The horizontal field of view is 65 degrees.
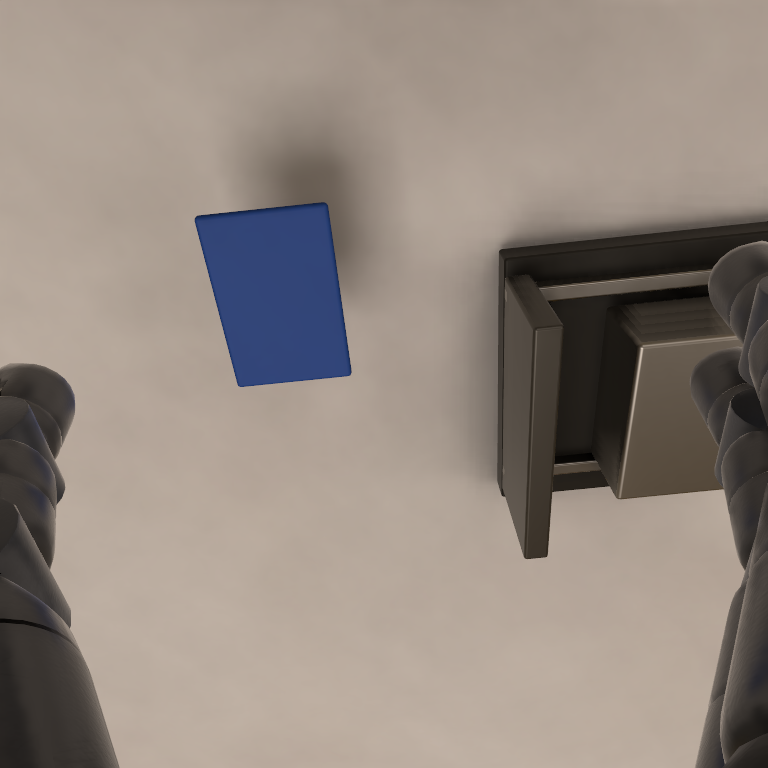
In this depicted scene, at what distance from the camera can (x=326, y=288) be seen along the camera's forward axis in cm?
28.7

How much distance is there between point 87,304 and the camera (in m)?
0.362

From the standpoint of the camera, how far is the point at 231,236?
27.2cm

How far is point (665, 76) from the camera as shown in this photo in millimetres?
309

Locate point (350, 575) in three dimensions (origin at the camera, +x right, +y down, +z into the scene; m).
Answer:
(-0.028, 0.157, 0.496)

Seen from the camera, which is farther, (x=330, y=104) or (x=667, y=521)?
(x=667, y=521)

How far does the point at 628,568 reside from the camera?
50.5cm

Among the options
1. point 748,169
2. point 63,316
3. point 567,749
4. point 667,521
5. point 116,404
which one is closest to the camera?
point 748,169

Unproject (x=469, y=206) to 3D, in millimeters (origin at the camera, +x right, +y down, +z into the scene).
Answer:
(48, -100, 341)

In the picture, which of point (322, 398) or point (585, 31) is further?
point (322, 398)

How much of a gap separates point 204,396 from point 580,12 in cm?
30.5

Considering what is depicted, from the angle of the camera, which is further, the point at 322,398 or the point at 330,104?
the point at 322,398

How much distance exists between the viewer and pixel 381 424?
417mm

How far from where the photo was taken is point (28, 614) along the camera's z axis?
6.9 cm

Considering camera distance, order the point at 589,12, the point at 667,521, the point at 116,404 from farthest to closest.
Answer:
1. the point at 667,521
2. the point at 116,404
3. the point at 589,12

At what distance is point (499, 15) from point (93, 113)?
0.208 metres

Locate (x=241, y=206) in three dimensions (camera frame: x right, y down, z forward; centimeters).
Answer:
(-7.9, -9.9, 33.5)

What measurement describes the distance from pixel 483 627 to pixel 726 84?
0.444m

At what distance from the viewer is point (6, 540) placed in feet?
0.252

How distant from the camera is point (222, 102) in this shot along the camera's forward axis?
0.308 metres

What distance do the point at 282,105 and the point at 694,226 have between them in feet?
0.794

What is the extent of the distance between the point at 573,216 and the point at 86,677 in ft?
1.108

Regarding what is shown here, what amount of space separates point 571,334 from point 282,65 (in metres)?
0.218
